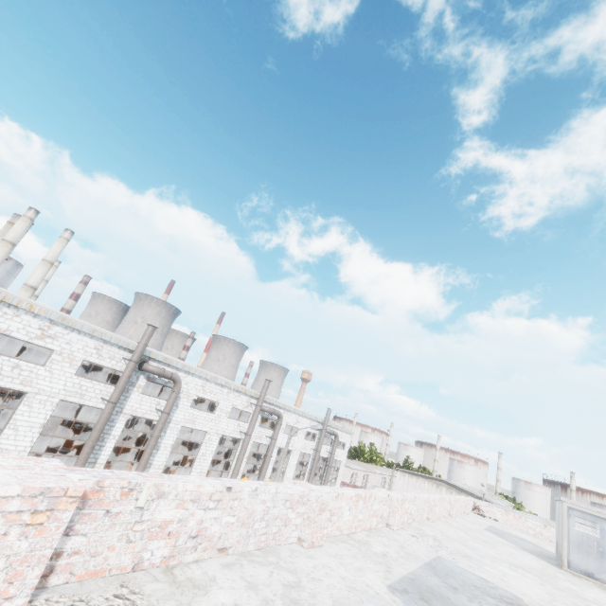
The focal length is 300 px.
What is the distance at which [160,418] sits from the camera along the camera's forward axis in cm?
2219

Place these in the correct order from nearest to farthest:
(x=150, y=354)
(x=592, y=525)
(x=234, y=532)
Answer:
1. (x=234, y=532)
2. (x=592, y=525)
3. (x=150, y=354)

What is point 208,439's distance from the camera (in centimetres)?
2678

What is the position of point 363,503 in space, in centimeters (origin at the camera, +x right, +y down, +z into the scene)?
(141, 468, 708)

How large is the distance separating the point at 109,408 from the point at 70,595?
20.3 meters

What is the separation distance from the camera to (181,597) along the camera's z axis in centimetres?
286

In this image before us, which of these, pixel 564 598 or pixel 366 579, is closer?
pixel 366 579

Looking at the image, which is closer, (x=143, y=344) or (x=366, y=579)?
(x=366, y=579)

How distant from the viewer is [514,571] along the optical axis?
27.0ft

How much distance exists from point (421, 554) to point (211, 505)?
593 cm

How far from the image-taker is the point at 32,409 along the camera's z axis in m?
17.3

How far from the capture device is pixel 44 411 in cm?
1772

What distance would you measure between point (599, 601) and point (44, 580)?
42.1ft

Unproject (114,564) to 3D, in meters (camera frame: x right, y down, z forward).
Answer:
(-1.78, 2.46, 2.85)

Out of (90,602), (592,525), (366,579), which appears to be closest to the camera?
(90,602)

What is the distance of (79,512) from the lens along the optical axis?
2.62 metres

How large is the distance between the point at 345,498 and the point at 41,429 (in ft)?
65.3

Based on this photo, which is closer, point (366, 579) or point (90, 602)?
point (90, 602)

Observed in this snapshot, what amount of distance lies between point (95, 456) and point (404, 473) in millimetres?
53960

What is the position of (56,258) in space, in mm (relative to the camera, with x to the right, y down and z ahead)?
(-54339, -9908, 66750)

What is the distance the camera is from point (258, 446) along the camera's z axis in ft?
184

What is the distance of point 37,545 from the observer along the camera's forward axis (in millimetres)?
2242

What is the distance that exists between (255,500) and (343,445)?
47694 mm
